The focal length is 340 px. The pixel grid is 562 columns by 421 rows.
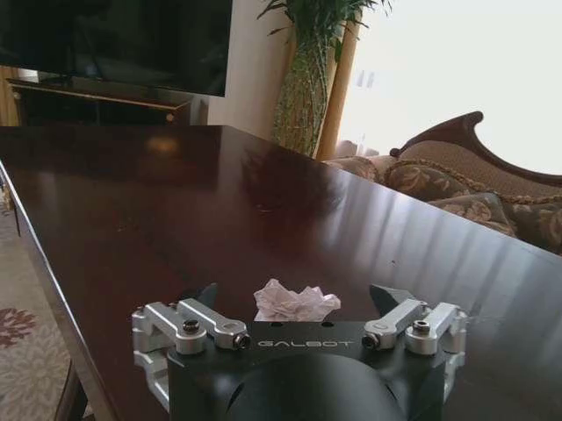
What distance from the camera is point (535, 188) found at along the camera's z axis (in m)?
1.31

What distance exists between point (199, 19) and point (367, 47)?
1154 millimetres

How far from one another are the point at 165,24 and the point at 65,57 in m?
0.60

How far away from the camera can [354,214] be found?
0.41 m

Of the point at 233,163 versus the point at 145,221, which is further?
the point at 233,163

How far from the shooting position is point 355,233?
14.35 inches

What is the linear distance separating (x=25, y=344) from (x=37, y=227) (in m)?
1.10

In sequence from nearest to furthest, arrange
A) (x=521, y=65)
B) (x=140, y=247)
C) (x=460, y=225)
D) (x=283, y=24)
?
(x=140, y=247) < (x=460, y=225) < (x=521, y=65) < (x=283, y=24)

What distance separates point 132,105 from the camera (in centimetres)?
217.0

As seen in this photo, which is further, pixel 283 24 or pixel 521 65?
pixel 283 24

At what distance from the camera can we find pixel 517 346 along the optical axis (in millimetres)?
237

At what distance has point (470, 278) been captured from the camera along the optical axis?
12.27 inches

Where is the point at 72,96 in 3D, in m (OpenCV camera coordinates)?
(-1.257, -0.720, 2.090)

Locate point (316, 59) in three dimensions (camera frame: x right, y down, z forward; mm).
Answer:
(218, -860, 1910)

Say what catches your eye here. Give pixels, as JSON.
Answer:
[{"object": "wad", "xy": [296, 303]}]

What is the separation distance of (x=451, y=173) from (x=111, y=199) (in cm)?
139.9

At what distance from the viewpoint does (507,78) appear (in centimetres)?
184.2

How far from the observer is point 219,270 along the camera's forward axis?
269 millimetres
